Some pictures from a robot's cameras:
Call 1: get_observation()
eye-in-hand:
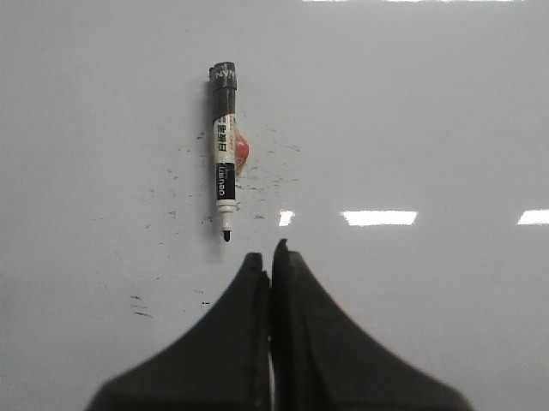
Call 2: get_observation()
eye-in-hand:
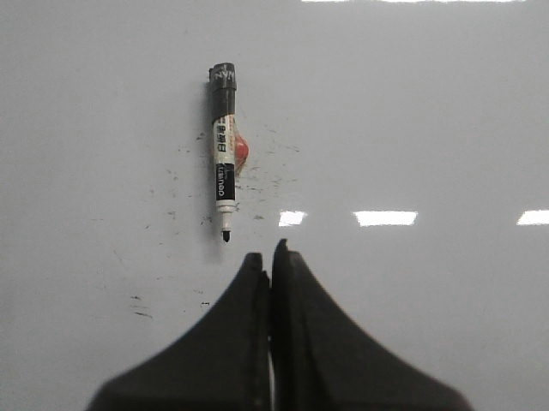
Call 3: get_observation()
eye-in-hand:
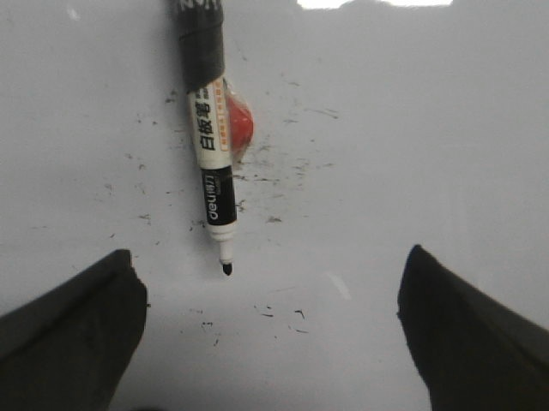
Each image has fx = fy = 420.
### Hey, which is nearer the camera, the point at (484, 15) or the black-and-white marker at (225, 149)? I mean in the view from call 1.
black-and-white marker at (225, 149)

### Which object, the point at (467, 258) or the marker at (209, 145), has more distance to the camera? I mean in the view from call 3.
point at (467, 258)

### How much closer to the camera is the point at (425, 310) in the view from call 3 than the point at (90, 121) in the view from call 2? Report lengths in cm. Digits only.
24.1

